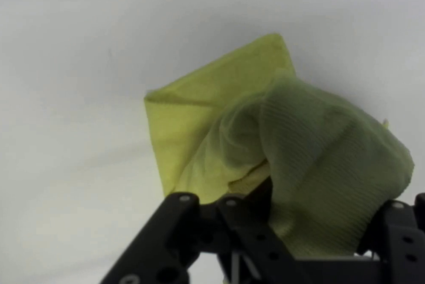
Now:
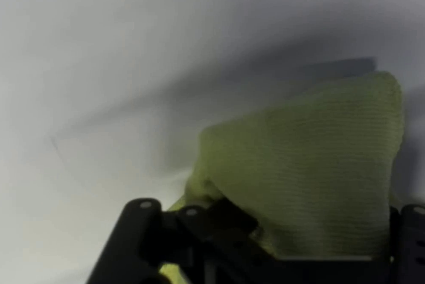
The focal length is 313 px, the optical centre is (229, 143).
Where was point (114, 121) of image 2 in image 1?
[158, 43]
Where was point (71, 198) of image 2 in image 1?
[113, 99]
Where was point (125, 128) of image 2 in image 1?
[164, 49]
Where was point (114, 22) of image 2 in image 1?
out of view
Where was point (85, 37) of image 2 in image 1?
out of view
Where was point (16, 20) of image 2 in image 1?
out of view
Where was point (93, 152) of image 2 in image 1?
[137, 64]
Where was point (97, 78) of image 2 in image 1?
[152, 11]
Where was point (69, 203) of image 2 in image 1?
[110, 102]
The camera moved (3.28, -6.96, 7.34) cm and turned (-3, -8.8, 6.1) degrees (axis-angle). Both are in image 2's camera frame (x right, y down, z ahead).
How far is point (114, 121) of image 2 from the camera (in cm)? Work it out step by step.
In image 1: (158, 43)
Lens distortion: small
With the camera's turn undone = (158, 43) rotated by (3, 8.8, -6.1) degrees = (195, 33)
Shift in y = 33 - 121 = -88 px
Pixels from centre = 33 - 143 = -110 px
Depth = (focal length × move down - pixels from centre × move ahead) / shift = (313 × (-6.96) - (-110) × 7.34) / (-88) = (-2178.48 - (-807.4)) / (-88) = -1371.08 / (-88) = 15.6 cm
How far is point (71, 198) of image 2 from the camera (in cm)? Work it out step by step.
In image 1: (113, 99)
Lens distortion: small
With the camera's turn undone = (113, 99) rotated by (3, 8.8, -6.1) degrees = (160, 94)
Shift in y = 94 - 198 = -104 px
Pixels from centre = 94 - 143 = -49 px
Depth = (focal length × move down - pixels from centre × move ahead) / shift = (313 × (-6.96) - (-49) × 7.34) / (-104) = (-2178.48 - (-359.66)) / (-104) = -1818.82 / (-104) = 17.5 cm
